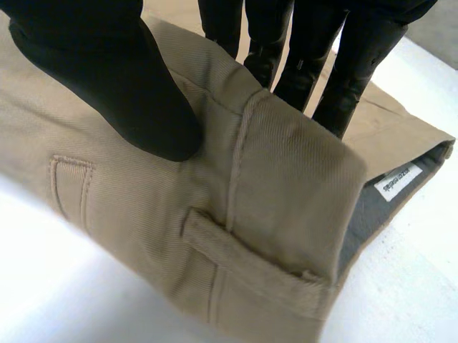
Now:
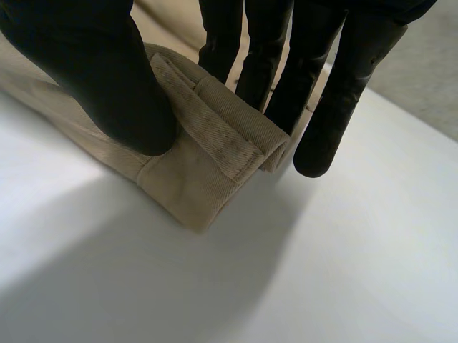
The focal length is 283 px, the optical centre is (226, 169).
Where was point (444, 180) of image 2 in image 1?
out of view
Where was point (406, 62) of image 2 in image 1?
out of view
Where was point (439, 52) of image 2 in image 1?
out of view
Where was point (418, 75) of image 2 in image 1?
out of view
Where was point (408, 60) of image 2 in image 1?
out of view
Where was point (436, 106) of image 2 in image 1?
out of view
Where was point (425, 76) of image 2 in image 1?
out of view
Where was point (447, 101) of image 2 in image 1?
out of view
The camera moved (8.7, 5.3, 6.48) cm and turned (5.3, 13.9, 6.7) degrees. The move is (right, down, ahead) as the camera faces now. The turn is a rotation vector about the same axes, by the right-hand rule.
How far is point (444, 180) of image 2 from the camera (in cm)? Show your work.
Match in image 1: out of view, so can't triangulate
Depth ≈ 45.6 cm
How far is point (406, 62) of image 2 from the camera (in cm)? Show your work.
Match in image 1: out of view, so can't triangulate
Depth ≈ 54.0 cm
